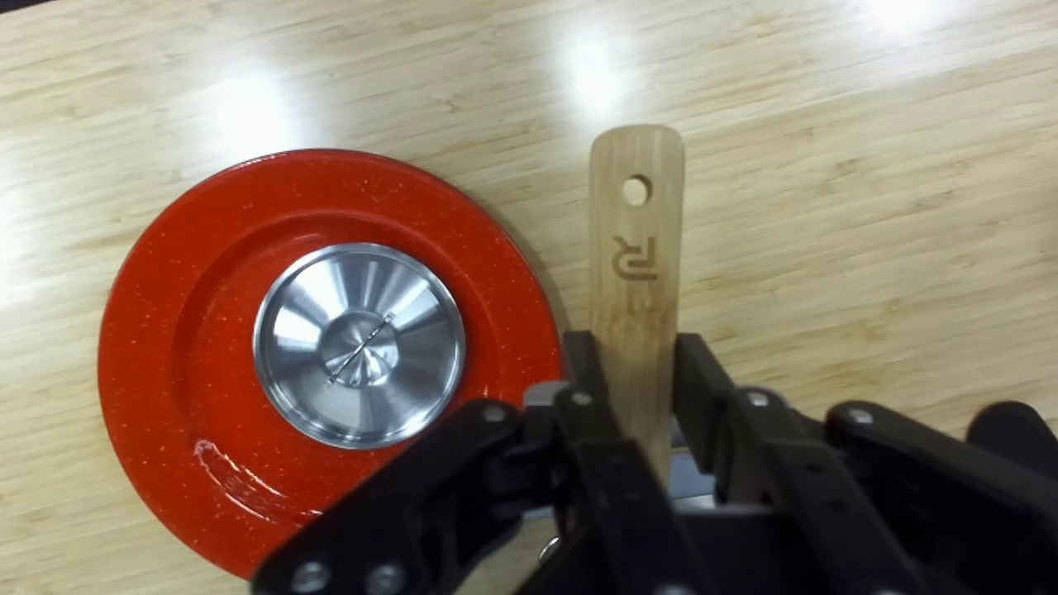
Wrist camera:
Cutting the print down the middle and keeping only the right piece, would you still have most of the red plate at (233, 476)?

No.

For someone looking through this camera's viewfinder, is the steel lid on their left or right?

Left.

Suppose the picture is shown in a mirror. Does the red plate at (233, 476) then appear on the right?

Yes.

